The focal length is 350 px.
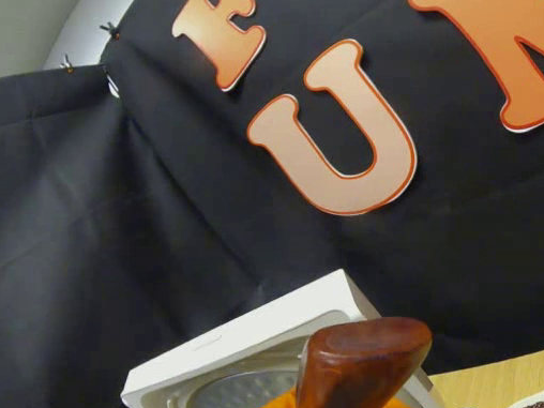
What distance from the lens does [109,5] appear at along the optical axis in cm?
93.7

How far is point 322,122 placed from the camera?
2.044ft

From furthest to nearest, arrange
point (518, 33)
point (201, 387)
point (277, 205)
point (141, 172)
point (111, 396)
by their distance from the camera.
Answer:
point (141, 172), point (277, 205), point (111, 396), point (518, 33), point (201, 387)

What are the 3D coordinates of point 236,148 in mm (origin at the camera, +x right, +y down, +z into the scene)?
(-90, -155, 834)

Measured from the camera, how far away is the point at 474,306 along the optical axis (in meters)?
0.568

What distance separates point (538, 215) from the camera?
0.424 meters

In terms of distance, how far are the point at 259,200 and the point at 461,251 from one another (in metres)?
0.488

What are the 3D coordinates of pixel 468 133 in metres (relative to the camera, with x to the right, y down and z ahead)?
(0.294, -0.130, 0.454)

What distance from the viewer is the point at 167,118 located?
92.9 cm

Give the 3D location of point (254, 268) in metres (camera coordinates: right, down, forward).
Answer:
(-0.050, 0.194, 0.907)

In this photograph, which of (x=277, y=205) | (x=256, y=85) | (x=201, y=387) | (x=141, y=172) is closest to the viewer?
(x=201, y=387)

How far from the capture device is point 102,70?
1109 mm

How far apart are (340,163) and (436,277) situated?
1.048ft

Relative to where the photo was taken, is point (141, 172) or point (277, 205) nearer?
point (277, 205)

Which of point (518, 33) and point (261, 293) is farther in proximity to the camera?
point (261, 293)

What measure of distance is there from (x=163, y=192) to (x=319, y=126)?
50.6 centimetres

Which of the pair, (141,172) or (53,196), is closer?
(53,196)

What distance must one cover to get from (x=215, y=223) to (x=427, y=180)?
22.87 inches

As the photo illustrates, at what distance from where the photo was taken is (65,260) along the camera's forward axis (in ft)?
2.116

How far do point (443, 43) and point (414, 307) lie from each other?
602 mm

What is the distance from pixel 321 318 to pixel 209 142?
0.773m

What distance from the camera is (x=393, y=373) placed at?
70 mm

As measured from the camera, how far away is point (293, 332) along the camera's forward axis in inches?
6.92
